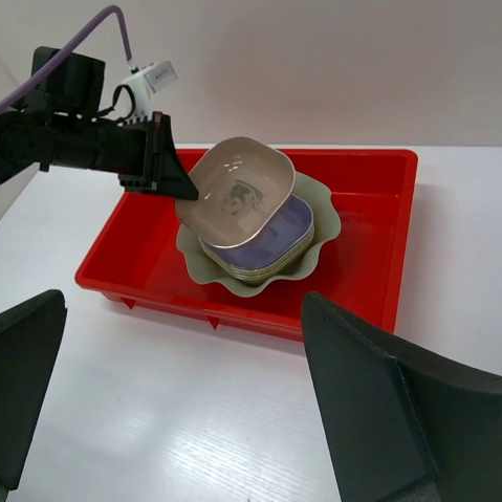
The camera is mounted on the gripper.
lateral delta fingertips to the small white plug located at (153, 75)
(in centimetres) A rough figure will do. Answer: For the small white plug located at (153, 75): 5 cm left.
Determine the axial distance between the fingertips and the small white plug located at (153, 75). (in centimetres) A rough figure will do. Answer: I'd say 37 cm.
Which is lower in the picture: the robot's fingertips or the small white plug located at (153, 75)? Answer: In the picture, the robot's fingertips appear lower than the small white plug located at (153, 75).
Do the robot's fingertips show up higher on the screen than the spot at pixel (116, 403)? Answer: Yes.
